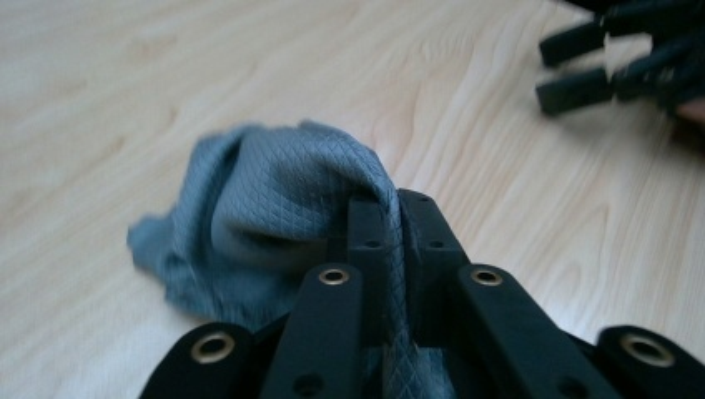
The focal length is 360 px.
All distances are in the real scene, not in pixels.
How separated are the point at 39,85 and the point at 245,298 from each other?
0.199 m

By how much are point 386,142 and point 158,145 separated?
12.8cm

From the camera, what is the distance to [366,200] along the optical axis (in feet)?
0.336

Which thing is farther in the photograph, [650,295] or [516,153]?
[516,153]

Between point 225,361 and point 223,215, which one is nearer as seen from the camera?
point 225,361

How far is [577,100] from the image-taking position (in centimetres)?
22.4

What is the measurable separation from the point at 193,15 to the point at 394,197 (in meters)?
0.261

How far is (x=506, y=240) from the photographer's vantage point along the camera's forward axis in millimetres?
184

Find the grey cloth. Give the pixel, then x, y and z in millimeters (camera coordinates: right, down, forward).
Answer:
(275,208), at (-23, 3, 107)

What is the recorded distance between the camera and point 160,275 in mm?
148

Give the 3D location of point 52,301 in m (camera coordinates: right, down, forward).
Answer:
(-0.122, 0.041, 0.145)

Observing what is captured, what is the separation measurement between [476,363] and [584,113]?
25.0 centimetres

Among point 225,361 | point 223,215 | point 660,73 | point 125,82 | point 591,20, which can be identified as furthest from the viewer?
point 591,20

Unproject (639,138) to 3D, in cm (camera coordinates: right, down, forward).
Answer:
(19.3, -4.1, 24.1)

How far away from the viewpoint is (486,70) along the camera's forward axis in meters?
0.270

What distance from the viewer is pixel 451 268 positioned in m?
0.079

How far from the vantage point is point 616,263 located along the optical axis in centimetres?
18.2

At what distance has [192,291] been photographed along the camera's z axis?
0.136 metres
